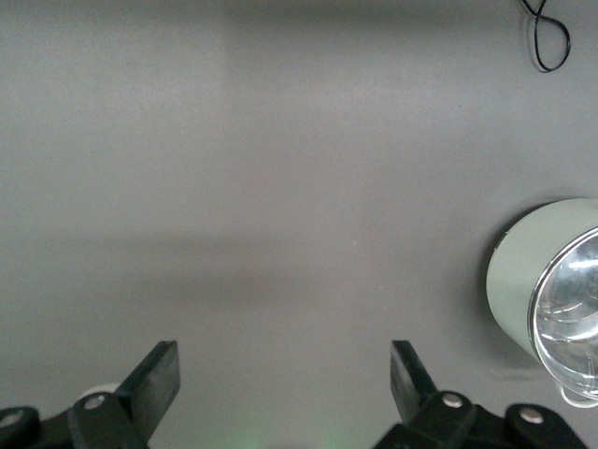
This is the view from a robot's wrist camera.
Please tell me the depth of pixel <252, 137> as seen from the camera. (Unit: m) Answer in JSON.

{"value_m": 0.530}

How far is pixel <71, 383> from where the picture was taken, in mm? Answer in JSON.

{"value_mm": 630}

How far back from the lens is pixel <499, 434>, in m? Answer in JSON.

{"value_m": 0.097}

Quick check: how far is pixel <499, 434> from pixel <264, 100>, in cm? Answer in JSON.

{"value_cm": 49.4}

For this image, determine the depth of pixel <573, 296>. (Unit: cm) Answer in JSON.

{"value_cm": 54.5}

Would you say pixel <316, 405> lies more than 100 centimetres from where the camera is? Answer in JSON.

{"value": false}

